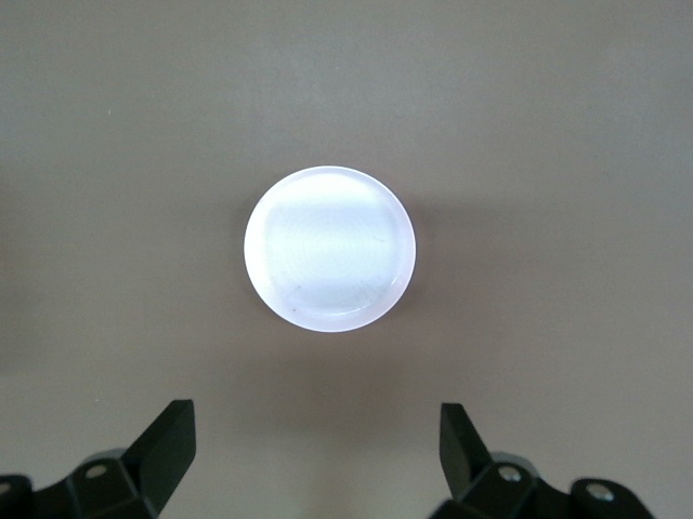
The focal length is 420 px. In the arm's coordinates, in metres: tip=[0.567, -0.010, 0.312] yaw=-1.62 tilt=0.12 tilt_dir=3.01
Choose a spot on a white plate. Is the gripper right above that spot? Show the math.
White plate: pixel (330, 245)
Going straight down, the gripper lands at: (339, 249)
Error right in the image ≈ -0.010 m
Error up in the image ≈ 0.004 m
Image right, in the arm's axes = (cos(yaw), sin(yaw)) = (cos(-1.62), sin(-1.62)) = (-0.049, -0.999)
Image up, in the arm's axes = (-sin(yaw), cos(yaw)) = (0.999, -0.049)
Move = error right · image right + error up · image up = -0.010 · (-0.049, -0.999) + 0.004 · (0.999, -0.049) = (0.004, 0.010) m
Target = tip + move = (0.567, -0.010) + (0.004, 0.010) = (0.571, 0.000) m
Length of the move = √(0.004² + 0.010²) = 0.011 m
Lined up (within 0.02 m)? 0.011 < 0.02, so yes
